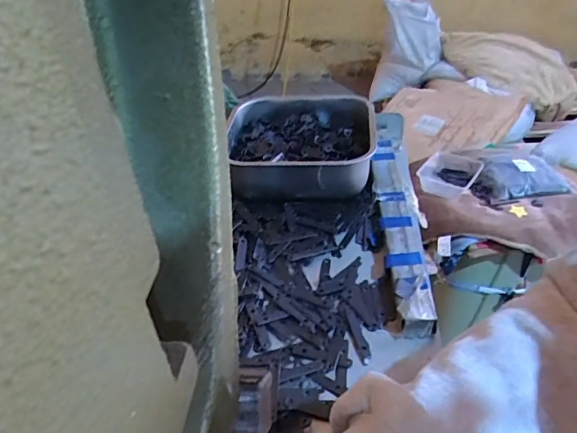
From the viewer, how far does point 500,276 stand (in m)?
1.023

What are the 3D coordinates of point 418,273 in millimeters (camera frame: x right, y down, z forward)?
(116, 51, 453)

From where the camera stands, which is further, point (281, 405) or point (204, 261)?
point (281, 405)

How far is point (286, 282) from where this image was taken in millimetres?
476

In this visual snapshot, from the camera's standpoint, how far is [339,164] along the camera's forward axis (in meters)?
0.522

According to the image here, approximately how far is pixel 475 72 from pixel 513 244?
1.430 m

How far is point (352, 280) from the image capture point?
0.477 m

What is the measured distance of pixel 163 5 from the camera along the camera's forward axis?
13.6 cm

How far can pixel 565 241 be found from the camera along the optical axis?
3.171 feet

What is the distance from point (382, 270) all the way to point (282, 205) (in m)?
0.138

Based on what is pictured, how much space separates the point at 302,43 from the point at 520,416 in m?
2.729

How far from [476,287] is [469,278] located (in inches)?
1.08

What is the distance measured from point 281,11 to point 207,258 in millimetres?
2767

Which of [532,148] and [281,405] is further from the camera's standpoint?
[532,148]

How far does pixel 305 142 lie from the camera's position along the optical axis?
0.603 meters

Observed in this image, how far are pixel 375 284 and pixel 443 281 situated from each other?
25.04 inches

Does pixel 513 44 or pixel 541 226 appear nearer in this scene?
pixel 541 226

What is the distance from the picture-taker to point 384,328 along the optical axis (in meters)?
0.433

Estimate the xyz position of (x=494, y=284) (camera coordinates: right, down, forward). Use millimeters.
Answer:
(421, 139, 1033)

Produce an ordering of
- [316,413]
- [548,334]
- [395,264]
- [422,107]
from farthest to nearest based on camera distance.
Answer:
1. [422,107]
2. [395,264]
3. [316,413]
4. [548,334]

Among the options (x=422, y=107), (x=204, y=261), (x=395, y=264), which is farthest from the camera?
(x=422, y=107)

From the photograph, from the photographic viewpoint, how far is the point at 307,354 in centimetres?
40.8

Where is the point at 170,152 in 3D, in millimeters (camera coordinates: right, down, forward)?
(-35, -19, 148)
